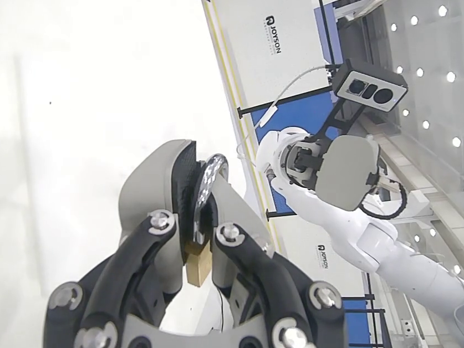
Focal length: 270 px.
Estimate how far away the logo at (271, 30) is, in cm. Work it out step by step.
Real span ≈ 39.3 cm
Edges: (268, 16), (276, 53)
Span in the image = √((276 - 268)² + (53 - 16)²) = 38 px
Distance from the camera = focal length × real span / span in the image = 270 × 39.3 / 38 = 279.2 cm
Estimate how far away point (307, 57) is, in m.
2.82
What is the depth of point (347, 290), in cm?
397.7
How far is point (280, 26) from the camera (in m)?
2.78
